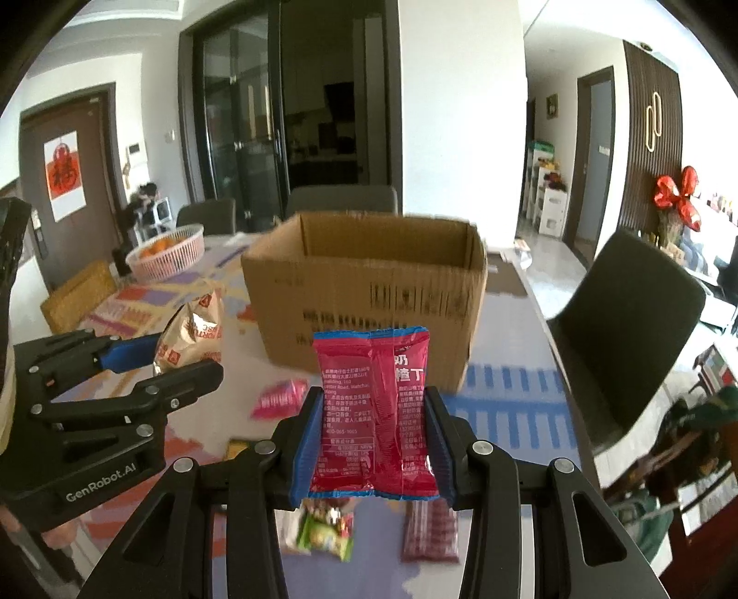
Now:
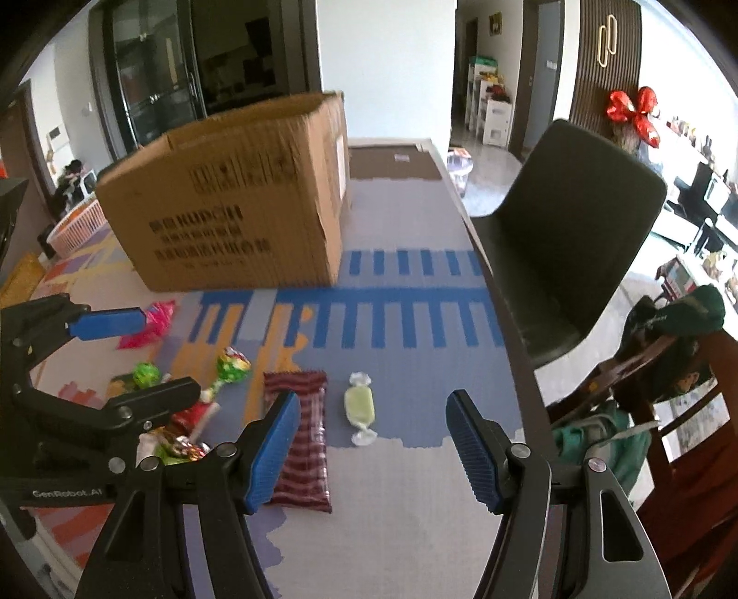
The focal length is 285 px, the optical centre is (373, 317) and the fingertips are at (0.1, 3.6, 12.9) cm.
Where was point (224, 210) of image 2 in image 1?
[392, 324]
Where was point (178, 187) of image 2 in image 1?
[351, 293]
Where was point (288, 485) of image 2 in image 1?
[429, 546]
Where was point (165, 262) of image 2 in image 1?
[304, 346]
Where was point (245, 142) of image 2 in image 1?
[434, 281]
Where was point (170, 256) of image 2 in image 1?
[313, 343]
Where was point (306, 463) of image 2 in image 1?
[443, 530]
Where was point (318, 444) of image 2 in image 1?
[453, 517]
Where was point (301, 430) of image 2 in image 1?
[441, 507]
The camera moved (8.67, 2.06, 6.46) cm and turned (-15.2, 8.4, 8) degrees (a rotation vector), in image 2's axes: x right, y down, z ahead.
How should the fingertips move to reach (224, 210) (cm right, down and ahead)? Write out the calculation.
Same point in image 1: (392, 324)
Lens distortion: too large to triangulate
Depth by eye ~ 18.1 cm
Right of the camera ~ -11.1 cm
Down from the camera ~ -8.0 cm
From the fingertips = (right, down, depth) - fingertips = (-11.1, -8.0, 18.1) - (0.1, 3.6, 12.9) = (-11.2, -11.6, 5.2) cm
Would the fingertips close on that exact spot? no
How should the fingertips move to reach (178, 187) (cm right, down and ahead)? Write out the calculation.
Same point in image 1: (351, 293)
Lens distortion: too large to triangulate
Depth by eye ~ 16.0 cm
Right of the camera ~ -14.6 cm
Down from the camera ~ -9.8 cm
From the fingertips = (right, down, depth) - fingertips = (-14.6, -9.8, 16.0) - (0.1, 3.6, 12.9) = (-14.7, -13.4, 3.1) cm
Would the fingertips close on that exact spot? no
